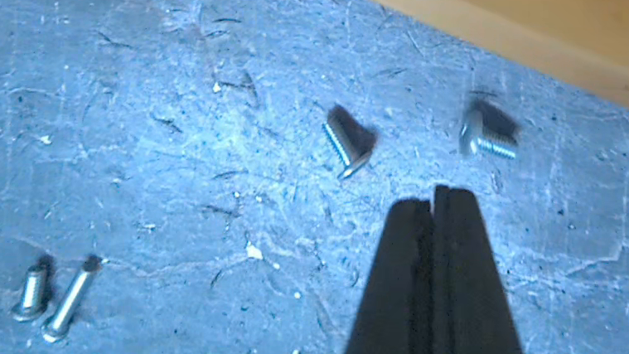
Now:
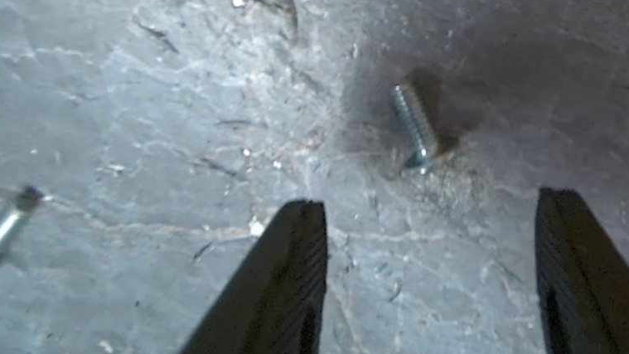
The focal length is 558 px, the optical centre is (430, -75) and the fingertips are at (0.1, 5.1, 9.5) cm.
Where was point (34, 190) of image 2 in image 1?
[95, 256]
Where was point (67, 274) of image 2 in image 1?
[123, 319]
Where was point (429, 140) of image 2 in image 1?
[354, 158]
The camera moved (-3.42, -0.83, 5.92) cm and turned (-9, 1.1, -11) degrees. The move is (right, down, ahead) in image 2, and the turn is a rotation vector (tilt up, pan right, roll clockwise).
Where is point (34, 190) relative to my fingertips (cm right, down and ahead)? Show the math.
In image 1: (95, 256)
Lens distortion: small, but non-square pixels can throw off triangulation
Estimated depth ≈ 12.2 cm
Right of the camera ≈ -8.7 cm
Down from the camera ≈ 5.4 cm
From the fingertips = (right, down, depth) − fingertips = (-8.7, 5.4, 12.2) − (0.1, 5.1, 9.5) = (-8.8, 0.3, 2.7) cm
Between the fingers? no
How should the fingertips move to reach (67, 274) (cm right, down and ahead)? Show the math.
In image 1: (123, 319)
Lens distortion: small
Corrected for the turn = (123, 319) rotated by (9, -1.1, 11) degrees = (78, 144)
Disparity in y = 144 − 274 = -130 px
Pixels from centre = 144 − (-75) = 219 px
Depth = (focal length × move down − pixels from centre × move ahead) ÷ disparity = (558 × (-0.83) − 219 × 5.92) ÷ (-130) = (-463.14 − 1296.48) ÷ (-130) = -1759.62 ÷ (-130) = 13.5 cm
Right of the camera ≈ -8.8 cm
Down from the camera ≈ 7.9 cm
From the fingertips = (right, down, depth) − fingertips = (-8.8, 7.9, 13.5) − (0.1, 5.1, 9.5) = (-8.9, 2.8, 4.0) cm
Between the fingers? no
